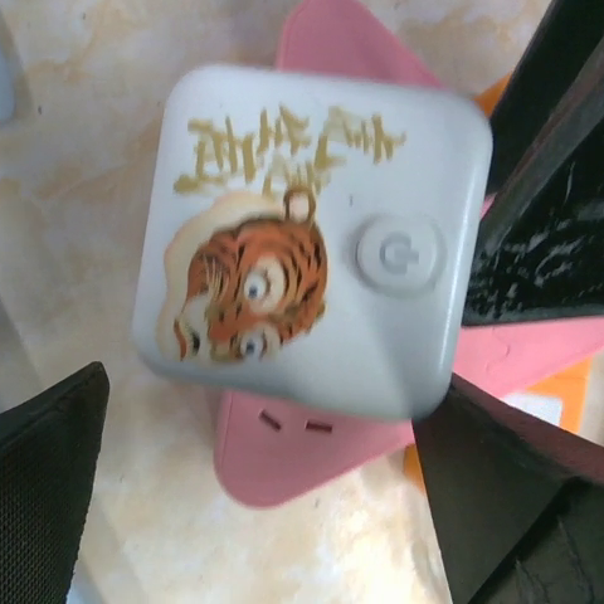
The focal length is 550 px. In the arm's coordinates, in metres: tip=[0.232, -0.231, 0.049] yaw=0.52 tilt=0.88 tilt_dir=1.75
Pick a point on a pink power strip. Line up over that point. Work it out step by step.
Pink power strip: pixel (291, 446)
Spot straight below the gripper: (261, 372)
Gap right in the image ≈ 0.010 m
Gap up in the image ≈ -0.023 m
Image right, in the arm's axes = (cos(yaw), sin(yaw)) = (cos(0.52), sin(0.52)) = (0.868, 0.497)
Image up, in the arm's axes = (-sin(yaw), cos(yaw)) = (-0.497, 0.868)
Move = gap right × image right + gap up × image up = 0.010 × (0.868, 0.497) + (-0.023) × (-0.497, 0.868) = (0.020, -0.015) m
New position = tip + move = (0.232, -0.231) + (0.020, -0.015) = (0.252, -0.246) m
Length of the move = √(0.020² + (-0.015)²) = 0.025 m
Lined up before the move (within 0.02 m)? 0.025 ≥ 0.02, so no
